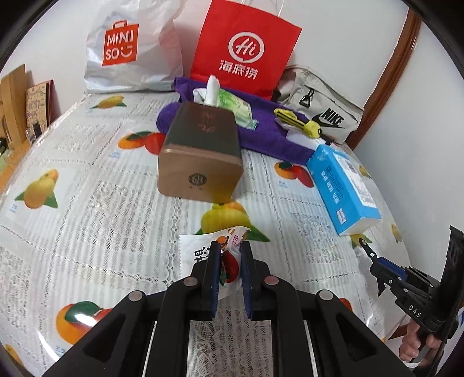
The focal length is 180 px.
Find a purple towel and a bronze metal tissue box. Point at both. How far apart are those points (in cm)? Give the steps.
Purple towel: at (268, 139), depth ≈ 27.4 cm
Bronze metal tissue box: at (200, 165), depth ≈ 15.9 cm
Offset in the image plane ≈ 11.3 cm
Depth offset = 27.4 − 15.9 = 11.5 cm
Straight-line distance = √(offset in the image plane² + depth offset²) = √(11.3² + 11.5²) = 16.1 cm
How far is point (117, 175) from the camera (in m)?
0.180
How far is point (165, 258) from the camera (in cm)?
14.6
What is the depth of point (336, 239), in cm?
23.1
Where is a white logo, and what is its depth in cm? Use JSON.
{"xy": [248, 49], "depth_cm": 30.6}
